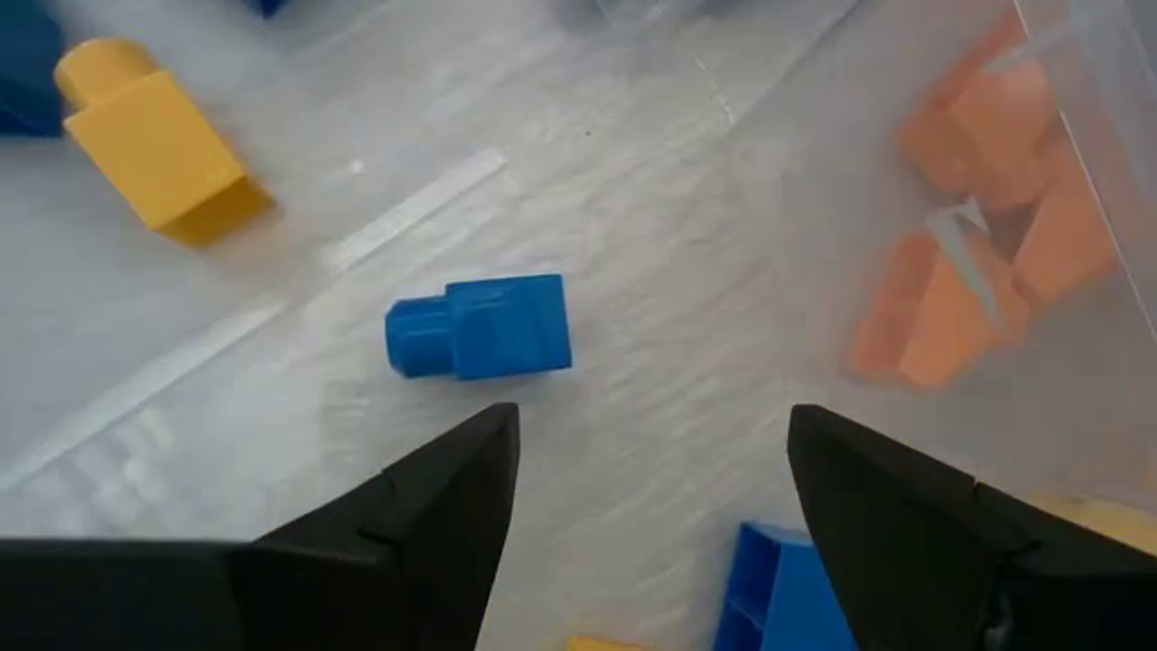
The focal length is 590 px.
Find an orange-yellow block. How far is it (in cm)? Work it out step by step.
Pixel: (141, 132)
Endpoints: (108, 177), (196, 107)
Span in pixels = sqrt((196 - 108)^2 + (177 - 107)^2) = 112 px
Physical span ≈ 3.2 cm
Distance = focal length * physical span / span in pixels = 590 * 3.2 / 112 = 16.9 cm
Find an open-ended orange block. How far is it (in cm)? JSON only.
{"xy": [1067, 254], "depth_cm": 28.7}
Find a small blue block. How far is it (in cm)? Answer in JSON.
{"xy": [29, 111], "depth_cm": 17.8}
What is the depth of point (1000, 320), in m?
0.26
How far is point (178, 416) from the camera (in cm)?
19.4
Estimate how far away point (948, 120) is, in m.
0.28
